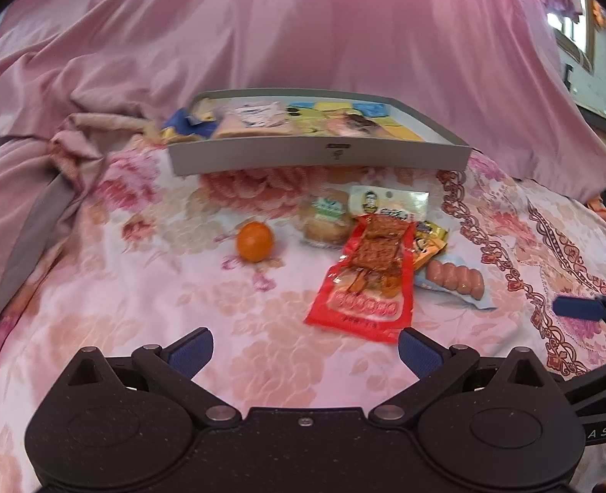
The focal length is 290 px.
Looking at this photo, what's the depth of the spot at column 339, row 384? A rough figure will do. 17 cm.
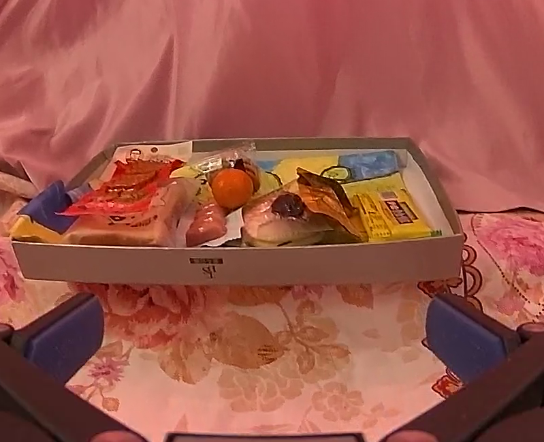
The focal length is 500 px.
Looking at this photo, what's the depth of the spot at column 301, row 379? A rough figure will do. 35 cm.
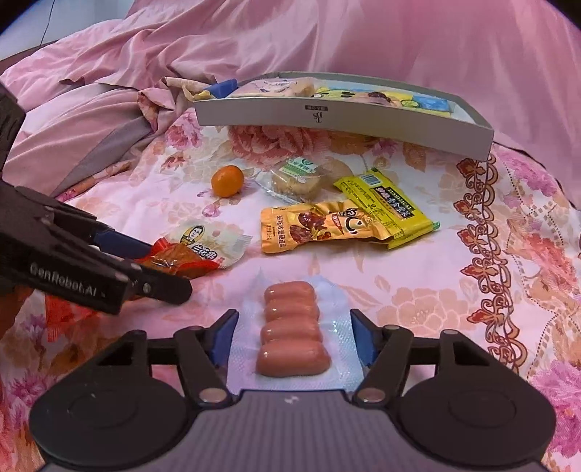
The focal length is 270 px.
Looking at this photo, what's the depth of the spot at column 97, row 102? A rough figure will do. 32 cm.
